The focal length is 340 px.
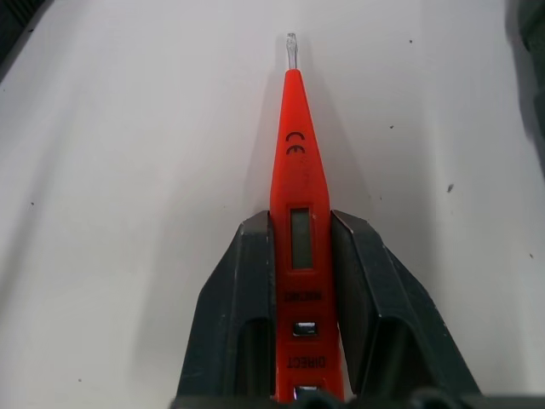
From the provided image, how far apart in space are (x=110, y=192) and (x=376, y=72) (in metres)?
0.096

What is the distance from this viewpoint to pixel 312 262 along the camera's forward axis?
0.275 ft

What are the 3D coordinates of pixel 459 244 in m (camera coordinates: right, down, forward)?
(0.054, 0.011, 0.096)

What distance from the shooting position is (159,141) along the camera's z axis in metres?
0.110

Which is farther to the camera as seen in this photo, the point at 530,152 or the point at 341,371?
the point at 530,152

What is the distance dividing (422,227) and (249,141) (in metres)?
0.059

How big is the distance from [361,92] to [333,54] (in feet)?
0.058

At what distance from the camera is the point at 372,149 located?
0.347 ft

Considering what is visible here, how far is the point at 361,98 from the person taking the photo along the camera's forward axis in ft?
0.363

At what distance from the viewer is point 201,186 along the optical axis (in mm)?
105

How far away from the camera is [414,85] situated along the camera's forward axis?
0.112 metres

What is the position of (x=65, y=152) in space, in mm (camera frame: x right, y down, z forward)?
(-68, -17, 111)

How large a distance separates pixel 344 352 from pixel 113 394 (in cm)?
6.3

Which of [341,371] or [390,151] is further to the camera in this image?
[390,151]

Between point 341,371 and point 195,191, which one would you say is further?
point 195,191

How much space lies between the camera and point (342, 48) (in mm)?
116

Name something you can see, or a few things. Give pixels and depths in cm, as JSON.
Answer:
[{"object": "small orange tester screwdriver", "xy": [297, 214], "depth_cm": 8.7}]

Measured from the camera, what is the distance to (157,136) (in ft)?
0.362
